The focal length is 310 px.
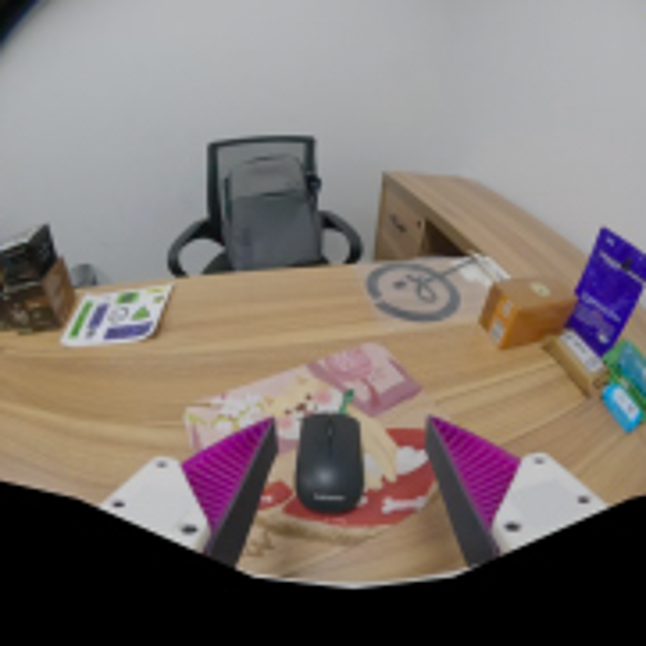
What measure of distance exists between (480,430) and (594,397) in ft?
0.716

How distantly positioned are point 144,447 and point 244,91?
1.487 m

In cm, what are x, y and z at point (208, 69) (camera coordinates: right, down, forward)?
(-57.8, -115.7, 100.7)

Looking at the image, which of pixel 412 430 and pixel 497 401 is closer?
pixel 412 430

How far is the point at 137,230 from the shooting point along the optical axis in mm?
1451

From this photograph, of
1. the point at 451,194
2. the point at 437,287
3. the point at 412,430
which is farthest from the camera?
the point at 451,194

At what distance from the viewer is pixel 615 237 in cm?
30.6

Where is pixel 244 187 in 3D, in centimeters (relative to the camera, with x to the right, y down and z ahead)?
(-27.6, -45.4, 96.9)

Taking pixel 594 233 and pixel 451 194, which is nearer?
pixel 594 233

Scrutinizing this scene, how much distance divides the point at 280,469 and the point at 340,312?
247 millimetres

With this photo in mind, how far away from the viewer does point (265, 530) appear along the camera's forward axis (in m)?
0.219

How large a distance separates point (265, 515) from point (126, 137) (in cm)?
169.7

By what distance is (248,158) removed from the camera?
3.379 feet

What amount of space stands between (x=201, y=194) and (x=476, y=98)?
1.448 meters

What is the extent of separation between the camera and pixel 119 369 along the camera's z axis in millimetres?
345

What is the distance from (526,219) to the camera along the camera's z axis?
0.874 metres

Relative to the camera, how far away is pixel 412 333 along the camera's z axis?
0.419 metres

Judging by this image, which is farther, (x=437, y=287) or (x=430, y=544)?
(x=437, y=287)

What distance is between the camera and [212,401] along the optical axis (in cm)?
32.2

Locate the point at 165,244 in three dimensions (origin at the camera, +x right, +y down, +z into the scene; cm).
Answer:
(-88.6, -42.0, 154.7)

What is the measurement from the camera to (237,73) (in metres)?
1.054

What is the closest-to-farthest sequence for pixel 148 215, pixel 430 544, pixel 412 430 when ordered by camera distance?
pixel 430 544 → pixel 412 430 → pixel 148 215

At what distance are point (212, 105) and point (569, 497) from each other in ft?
5.384
